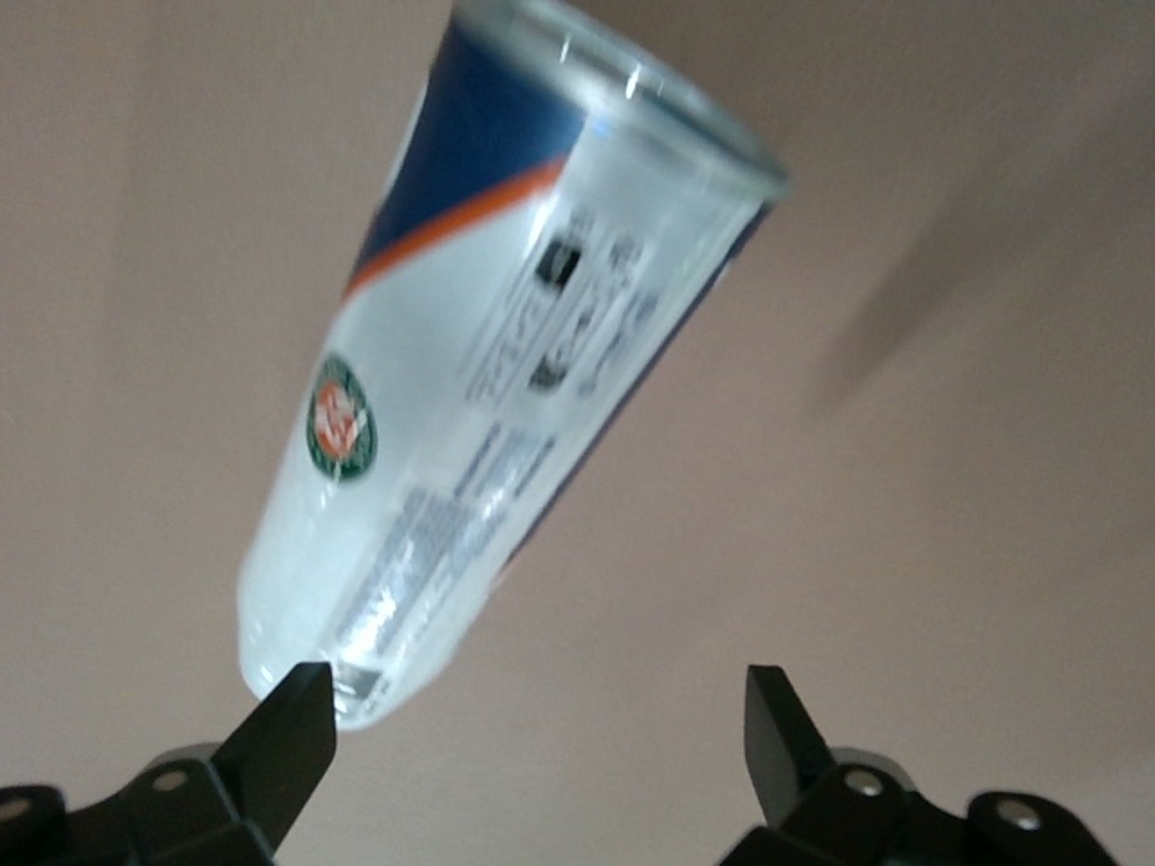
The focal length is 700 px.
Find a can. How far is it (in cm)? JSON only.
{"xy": [571, 199], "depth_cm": 11.6}
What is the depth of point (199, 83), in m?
0.184
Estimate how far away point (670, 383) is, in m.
0.217
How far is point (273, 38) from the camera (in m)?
0.176
